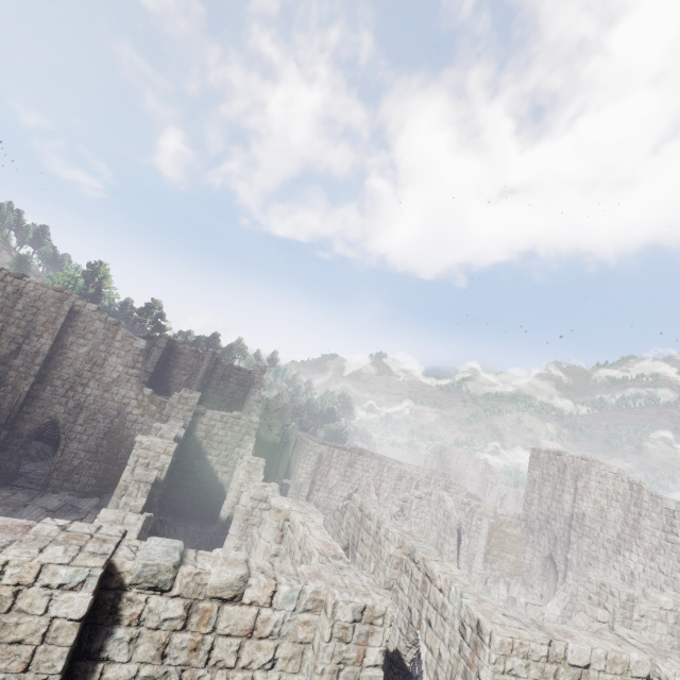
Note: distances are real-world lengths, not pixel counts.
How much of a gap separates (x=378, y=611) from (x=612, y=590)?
14.0 metres

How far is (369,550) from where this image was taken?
1393 centimetres

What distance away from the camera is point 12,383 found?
20422 millimetres

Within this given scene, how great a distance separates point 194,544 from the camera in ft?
64.4

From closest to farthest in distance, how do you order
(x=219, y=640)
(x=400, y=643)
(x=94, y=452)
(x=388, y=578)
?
(x=219, y=640) → (x=400, y=643) → (x=388, y=578) → (x=94, y=452)

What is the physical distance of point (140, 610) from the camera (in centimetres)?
530

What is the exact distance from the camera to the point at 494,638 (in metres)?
6.98

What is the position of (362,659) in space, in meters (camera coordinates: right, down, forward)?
(0.40, 5.65, 6.01)

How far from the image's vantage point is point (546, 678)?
7.36 m

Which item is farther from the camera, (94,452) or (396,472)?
(396,472)

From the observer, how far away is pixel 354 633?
6.01m

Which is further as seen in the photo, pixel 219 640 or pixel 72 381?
pixel 72 381

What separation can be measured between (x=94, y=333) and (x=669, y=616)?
3379cm

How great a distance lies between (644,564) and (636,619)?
10980mm

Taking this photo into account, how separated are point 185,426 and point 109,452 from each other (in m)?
4.66

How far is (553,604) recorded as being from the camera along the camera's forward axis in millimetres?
24078

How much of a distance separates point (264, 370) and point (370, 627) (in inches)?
1181

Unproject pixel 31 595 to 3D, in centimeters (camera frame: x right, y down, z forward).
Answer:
(-419, 347, 462)

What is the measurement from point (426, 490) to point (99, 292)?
196 ft

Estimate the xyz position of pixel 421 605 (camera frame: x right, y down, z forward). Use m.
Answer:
(2.37, 7.73, 9.91)

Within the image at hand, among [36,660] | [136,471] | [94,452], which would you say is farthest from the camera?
[94,452]

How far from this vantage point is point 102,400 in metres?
22.2
